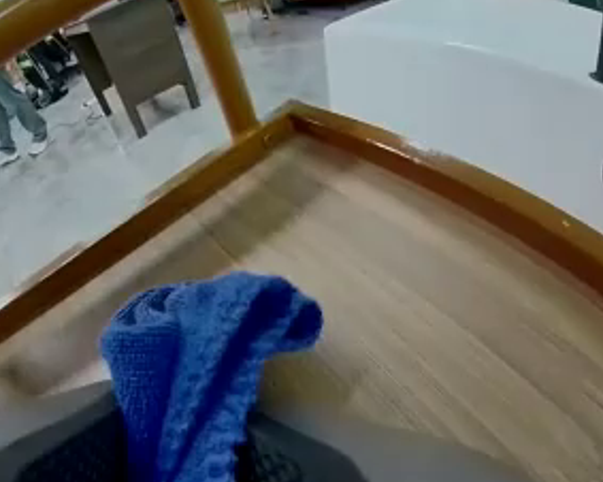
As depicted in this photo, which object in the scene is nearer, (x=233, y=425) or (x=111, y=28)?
(x=233, y=425)

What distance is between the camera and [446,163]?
148 millimetres

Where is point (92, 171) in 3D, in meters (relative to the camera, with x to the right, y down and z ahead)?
(-1.177, -0.409, 1.571)

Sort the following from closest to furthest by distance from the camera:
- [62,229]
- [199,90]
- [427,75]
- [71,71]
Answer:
[427,75], [62,229], [199,90], [71,71]

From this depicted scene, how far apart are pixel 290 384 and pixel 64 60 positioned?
16.948 feet

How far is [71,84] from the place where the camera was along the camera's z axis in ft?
10.305

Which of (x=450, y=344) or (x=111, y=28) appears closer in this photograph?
(x=450, y=344)

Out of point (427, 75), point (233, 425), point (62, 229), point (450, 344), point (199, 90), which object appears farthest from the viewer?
point (199, 90)

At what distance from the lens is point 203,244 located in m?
0.156

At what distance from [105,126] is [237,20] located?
94.82 inches

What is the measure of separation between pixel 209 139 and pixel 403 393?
1.676m

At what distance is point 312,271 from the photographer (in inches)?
5.49

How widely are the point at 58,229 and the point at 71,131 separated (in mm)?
1386

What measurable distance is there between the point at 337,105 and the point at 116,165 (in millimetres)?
1320

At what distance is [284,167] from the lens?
0.608ft

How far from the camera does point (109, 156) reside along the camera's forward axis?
1654mm

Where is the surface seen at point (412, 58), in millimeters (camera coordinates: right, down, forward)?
(251, -366, 657)

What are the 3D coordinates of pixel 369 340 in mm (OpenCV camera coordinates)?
(25, 34, 119)

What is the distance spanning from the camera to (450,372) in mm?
108

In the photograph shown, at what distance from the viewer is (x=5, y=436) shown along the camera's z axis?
1.68 inches

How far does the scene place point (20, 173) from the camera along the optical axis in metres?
1.742

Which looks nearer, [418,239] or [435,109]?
[418,239]
